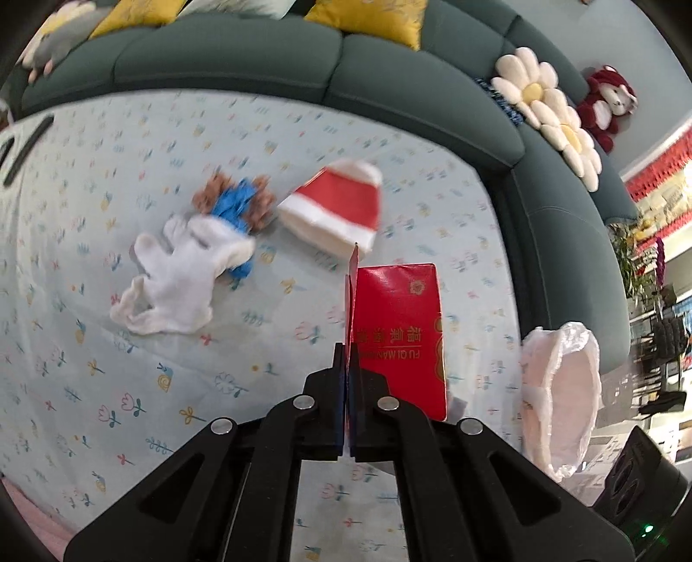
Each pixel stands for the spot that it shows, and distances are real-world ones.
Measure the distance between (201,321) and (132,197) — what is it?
163 mm

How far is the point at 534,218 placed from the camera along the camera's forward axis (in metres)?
0.654

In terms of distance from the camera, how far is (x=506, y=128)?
695 millimetres

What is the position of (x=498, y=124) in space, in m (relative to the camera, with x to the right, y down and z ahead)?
(0.518, -0.532, 0.682)

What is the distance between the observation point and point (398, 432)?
2.62 inches

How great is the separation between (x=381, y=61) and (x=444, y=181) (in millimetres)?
551

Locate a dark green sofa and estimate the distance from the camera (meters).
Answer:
(303, 61), 0.516 meters

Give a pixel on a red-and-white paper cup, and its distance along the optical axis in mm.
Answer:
(337, 208), 229 mm

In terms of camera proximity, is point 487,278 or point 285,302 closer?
point 285,302

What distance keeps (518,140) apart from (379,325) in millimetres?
989

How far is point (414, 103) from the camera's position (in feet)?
1.996

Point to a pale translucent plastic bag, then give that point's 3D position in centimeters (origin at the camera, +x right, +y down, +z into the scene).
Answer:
[562,389], at (42.9, 21.6, 36.3)

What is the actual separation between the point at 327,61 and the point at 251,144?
1.677 ft

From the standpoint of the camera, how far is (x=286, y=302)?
0.707 feet

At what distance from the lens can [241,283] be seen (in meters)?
0.209

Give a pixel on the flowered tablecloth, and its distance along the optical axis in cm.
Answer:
(130, 389), 14.4 cm

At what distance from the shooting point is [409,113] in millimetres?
629

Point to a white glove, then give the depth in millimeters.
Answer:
(182, 277), 159 millimeters

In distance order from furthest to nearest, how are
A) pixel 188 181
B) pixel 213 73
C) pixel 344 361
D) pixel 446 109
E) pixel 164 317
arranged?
pixel 446 109
pixel 213 73
pixel 188 181
pixel 164 317
pixel 344 361

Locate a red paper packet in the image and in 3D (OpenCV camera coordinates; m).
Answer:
(400,337), at (0.029, 0.030, 0.137)

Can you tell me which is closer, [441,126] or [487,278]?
[487,278]

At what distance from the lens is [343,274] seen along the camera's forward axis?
241 mm

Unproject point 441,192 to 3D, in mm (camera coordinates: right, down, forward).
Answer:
(130, -121, 334)
